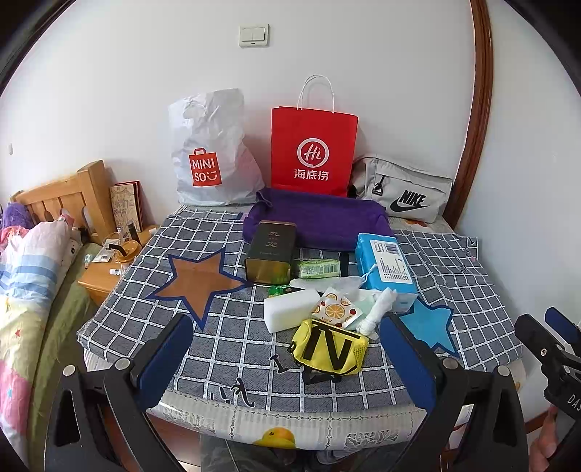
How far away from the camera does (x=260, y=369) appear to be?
277mm

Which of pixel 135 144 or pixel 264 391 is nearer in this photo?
pixel 264 391

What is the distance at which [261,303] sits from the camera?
0.371 m

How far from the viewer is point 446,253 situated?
510mm

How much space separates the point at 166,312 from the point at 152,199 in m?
0.654

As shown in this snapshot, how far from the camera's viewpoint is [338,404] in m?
0.238

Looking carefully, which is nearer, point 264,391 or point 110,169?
point 264,391

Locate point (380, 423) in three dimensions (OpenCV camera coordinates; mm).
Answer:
(125, 230, 215)

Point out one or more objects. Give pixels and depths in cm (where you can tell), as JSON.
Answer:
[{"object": "green packet", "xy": [320, 269], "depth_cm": 38.4}, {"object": "yellow pouch", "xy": [329, 349], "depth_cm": 28.9}, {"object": "wooden nightstand", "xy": [105, 269], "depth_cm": 60.8}, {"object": "purple towel", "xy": [320, 218], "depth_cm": 58.1}, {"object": "blue tissue pack", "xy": [385, 265], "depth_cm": 37.4}, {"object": "rolled white cloth", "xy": [378, 312]}]

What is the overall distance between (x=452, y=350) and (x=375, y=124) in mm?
661

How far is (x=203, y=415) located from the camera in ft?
0.711

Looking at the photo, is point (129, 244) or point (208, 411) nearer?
point (208, 411)

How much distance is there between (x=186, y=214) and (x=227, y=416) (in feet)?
1.657

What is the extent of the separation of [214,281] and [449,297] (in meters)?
0.482

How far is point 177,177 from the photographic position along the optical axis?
1.801 feet

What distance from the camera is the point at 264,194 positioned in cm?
59.7

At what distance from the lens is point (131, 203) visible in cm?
73.1

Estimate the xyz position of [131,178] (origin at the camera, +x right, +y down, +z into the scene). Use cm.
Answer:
(-63.6, -30.5, 71.8)
